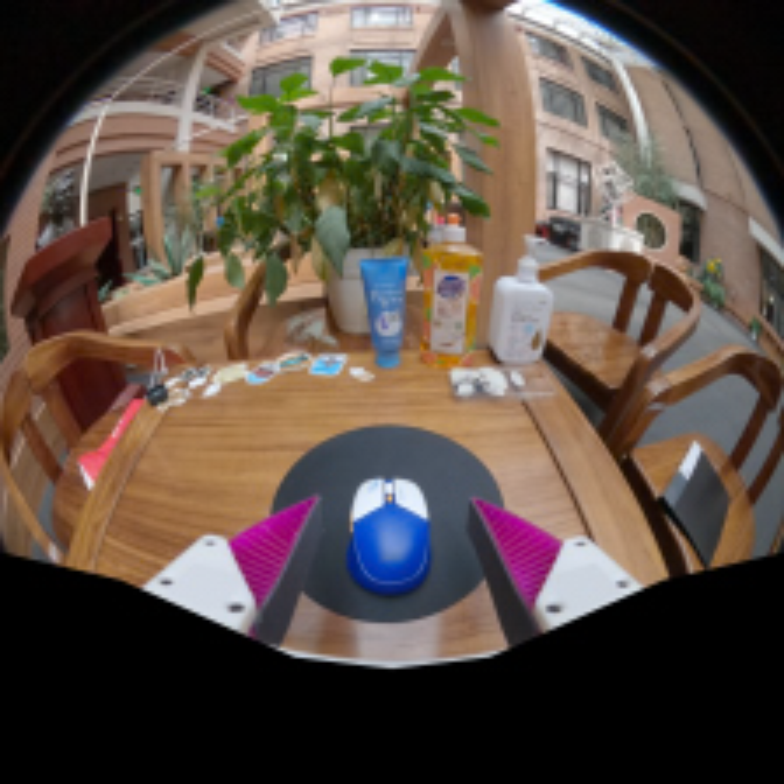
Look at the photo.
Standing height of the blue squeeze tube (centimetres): 14.9
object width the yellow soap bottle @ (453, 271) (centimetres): 7.1
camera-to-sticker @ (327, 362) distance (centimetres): 47.5
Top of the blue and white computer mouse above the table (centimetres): 3.9
